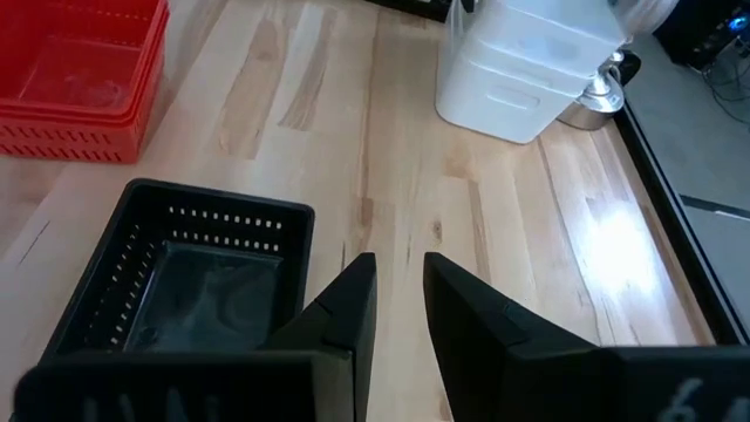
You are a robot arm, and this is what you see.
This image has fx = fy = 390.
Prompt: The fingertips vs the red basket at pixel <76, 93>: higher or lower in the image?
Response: Lower.

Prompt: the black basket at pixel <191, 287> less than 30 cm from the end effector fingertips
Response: Yes.

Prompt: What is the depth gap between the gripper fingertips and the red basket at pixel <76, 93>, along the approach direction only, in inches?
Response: About 9.1 in.

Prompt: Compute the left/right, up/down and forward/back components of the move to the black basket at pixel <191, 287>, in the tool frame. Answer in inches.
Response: Left: 5.1 in, then down: 3.2 in, then forward: 4.8 in.

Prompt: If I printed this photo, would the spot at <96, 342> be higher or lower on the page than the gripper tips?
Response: Lower.

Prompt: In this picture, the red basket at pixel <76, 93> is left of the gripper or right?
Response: Left.

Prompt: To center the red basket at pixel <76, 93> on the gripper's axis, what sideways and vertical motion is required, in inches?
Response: Left: 10.0 in, then up: 1.4 in.

